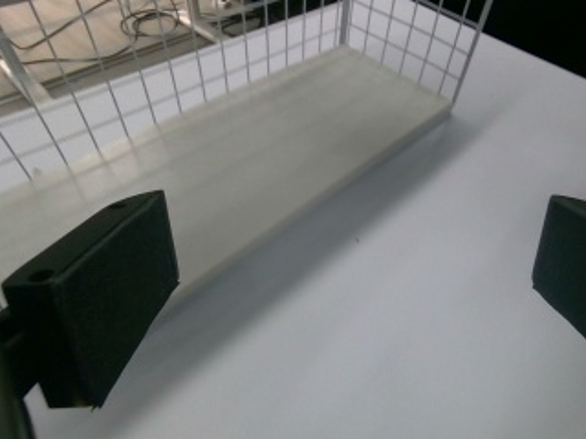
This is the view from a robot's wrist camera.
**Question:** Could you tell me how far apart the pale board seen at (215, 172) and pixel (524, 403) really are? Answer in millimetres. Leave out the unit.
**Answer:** 259

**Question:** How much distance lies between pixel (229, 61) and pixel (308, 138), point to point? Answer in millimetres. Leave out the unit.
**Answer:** 166

